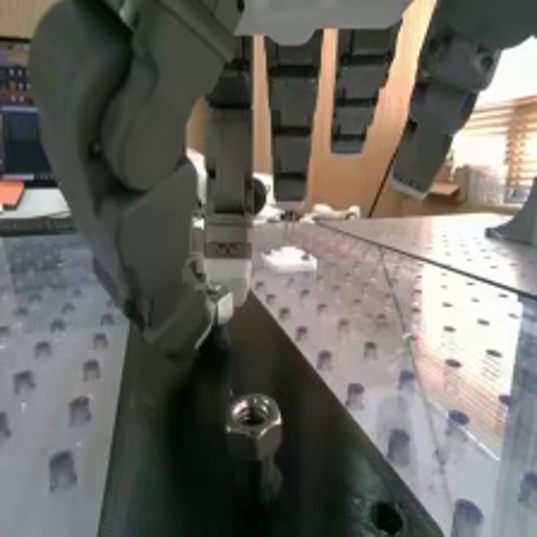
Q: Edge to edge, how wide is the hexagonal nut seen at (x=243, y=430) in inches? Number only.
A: 0.5
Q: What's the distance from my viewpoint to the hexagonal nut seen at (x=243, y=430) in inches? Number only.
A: 2.9
